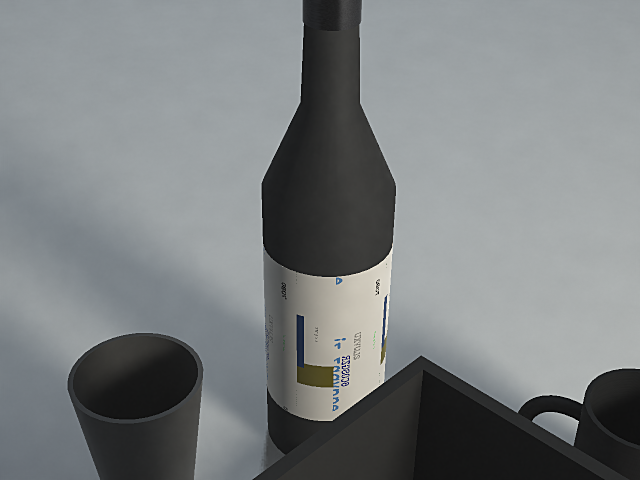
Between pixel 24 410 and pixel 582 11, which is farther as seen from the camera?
pixel 582 11

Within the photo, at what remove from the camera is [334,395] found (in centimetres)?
58.7

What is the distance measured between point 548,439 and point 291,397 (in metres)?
0.28

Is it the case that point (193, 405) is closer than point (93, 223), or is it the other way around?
point (193, 405)

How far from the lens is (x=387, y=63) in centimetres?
114.5

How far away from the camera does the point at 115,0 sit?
51.46 inches

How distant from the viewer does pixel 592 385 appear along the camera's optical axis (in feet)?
1.85

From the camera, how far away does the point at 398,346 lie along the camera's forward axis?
0.72 m

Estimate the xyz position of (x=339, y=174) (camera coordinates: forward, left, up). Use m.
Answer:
(0.513, -0.010, 0.035)

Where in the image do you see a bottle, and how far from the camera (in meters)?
(326, 239), 0.523 meters

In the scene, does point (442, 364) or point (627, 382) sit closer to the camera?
point (627, 382)

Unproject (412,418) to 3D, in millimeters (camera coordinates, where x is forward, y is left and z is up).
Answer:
(380, -36, -70)

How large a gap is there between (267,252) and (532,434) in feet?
0.80

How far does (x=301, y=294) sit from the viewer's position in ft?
1.80

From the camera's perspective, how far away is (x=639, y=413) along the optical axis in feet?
1.94

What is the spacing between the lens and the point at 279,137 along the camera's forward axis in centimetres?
98.9

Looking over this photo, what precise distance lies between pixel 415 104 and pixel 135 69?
328 mm

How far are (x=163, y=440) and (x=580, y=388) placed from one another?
307mm
